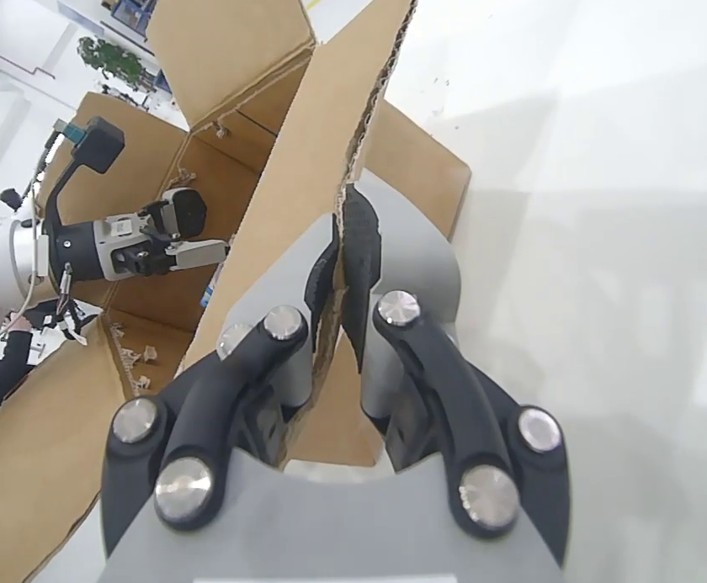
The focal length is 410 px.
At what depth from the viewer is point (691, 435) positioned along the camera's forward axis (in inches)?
6.97

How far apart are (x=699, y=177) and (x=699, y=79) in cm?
6.2

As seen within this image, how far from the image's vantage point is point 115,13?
5.540 meters

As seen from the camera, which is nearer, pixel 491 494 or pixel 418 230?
pixel 491 494

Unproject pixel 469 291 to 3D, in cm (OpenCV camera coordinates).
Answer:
(7.8, 0.0, 28.7)

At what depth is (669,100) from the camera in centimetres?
21.1

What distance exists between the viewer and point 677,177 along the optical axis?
0.202 meters

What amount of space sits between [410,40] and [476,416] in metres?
0.497

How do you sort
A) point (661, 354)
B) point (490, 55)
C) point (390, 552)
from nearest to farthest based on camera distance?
point (390, 552) < point (661, 354) < point (490, 55)

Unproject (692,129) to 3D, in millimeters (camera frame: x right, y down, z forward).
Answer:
(182, -84, 200)

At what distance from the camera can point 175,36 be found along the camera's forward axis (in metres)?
0.347

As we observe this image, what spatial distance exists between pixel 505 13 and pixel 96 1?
25.599ft

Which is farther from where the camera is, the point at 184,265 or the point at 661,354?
the point at 184,265

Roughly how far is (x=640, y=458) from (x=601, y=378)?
3.7cm

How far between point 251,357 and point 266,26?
0.250 m

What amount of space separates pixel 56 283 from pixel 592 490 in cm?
40.3

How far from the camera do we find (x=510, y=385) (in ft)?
0.810

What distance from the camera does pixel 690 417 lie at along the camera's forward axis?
17.9cm

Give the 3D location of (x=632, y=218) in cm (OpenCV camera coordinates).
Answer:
(15.2, -3.8, 21.5)

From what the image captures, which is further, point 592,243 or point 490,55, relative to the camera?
point 490,55

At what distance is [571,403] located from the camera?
0.718 ft

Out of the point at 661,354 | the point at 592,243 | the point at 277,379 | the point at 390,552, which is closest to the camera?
the point at 390,552

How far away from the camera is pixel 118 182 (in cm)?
45.0
